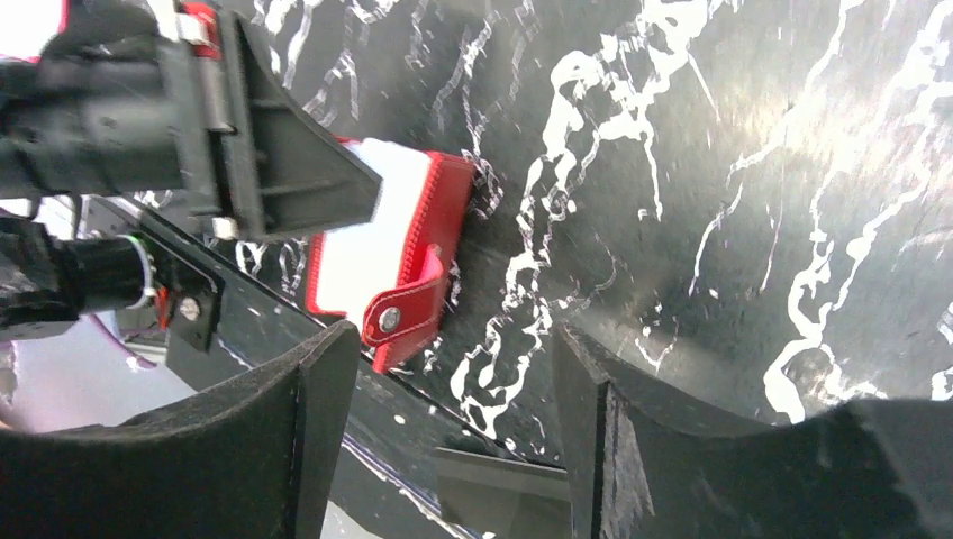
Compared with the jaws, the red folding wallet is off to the left.
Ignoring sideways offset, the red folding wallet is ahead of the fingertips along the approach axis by 82 mm.
